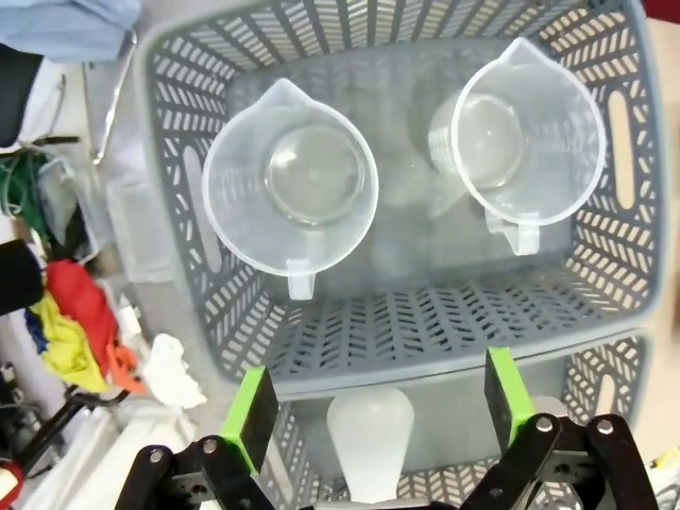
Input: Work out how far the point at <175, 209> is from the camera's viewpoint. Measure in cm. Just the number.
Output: 20.4
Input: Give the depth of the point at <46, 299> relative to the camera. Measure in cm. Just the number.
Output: 110.0
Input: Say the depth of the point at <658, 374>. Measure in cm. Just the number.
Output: 35.4
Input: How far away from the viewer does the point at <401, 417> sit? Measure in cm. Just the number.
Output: 32.8
